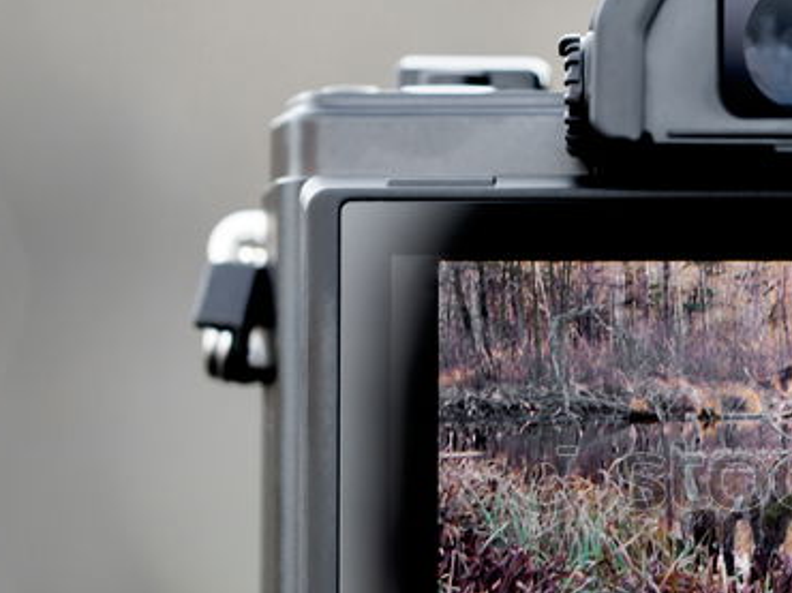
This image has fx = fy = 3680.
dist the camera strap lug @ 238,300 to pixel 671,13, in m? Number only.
0.043
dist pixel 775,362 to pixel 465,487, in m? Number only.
0.027
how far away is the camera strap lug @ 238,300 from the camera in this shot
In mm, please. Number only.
305
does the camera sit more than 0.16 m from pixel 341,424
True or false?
True
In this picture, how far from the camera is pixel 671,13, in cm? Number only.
30.1
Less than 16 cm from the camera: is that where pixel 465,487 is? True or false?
False
